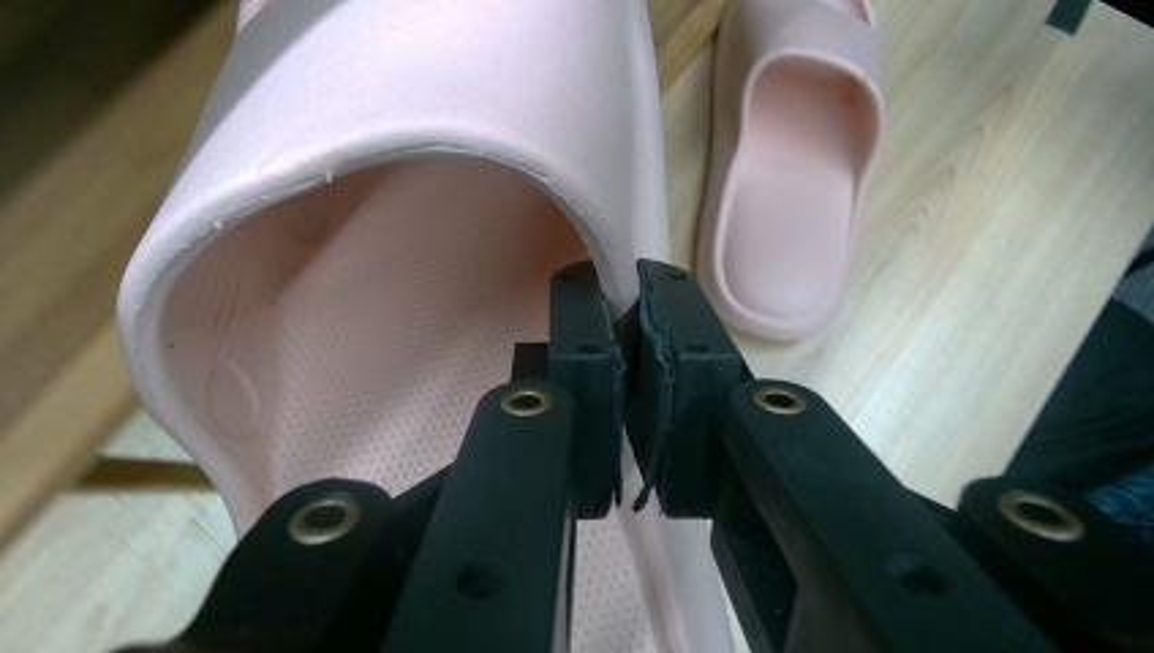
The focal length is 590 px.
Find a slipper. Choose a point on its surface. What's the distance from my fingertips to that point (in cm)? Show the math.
Where the fingertips would meet: pixel (603, 301), depth ≈ 10.8 cm
Slipper: pixel (798, 61), depth ≈ 32.8 cm
Ahead = object depth - fingertip depth = 32.8 - 10.8 = 22.0 cm
Right of the fingertips ≈ 11.9 cm
Down from the fingertips ≈ -14.4 cm
Distance = √(ahead² + right² + down²) = √(22.0² + 11.9² + (-14.4)²) = 28.9 cm
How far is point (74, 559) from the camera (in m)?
0.34
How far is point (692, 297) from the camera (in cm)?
10.1
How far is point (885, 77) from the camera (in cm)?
40.6
